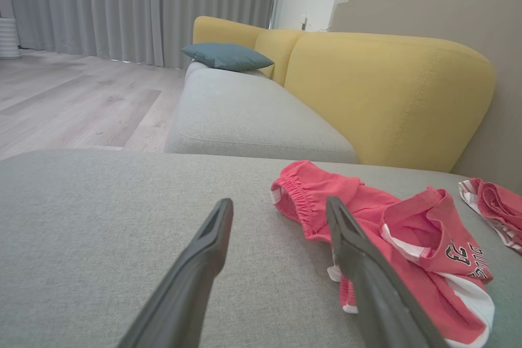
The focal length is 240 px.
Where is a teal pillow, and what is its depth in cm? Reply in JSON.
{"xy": [227, 56], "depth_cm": 151.8}
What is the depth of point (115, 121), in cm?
136.9
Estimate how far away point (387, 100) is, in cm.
68.1
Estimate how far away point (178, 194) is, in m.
0.304
